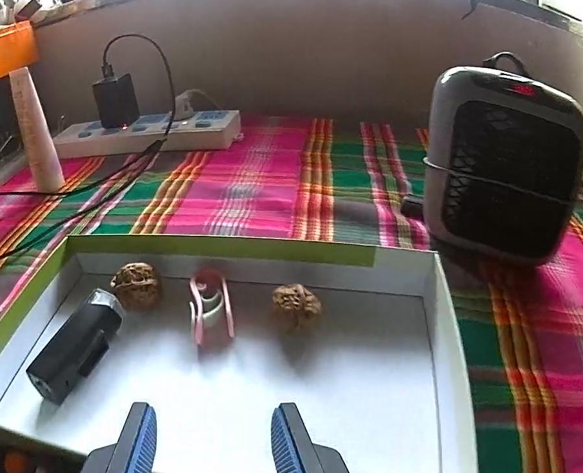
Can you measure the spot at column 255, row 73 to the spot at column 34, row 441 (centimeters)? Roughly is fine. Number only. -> 54
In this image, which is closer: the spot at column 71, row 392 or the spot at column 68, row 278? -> spot at column 71, row 392
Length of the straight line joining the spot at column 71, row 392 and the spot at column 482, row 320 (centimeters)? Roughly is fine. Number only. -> 25
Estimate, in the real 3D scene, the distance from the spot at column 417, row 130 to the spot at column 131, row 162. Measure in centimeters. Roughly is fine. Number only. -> 36
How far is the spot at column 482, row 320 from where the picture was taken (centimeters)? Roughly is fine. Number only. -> 23
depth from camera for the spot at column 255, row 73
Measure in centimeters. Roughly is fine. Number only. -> 55
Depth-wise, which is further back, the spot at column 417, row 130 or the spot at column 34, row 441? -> spot at column 417, row 130
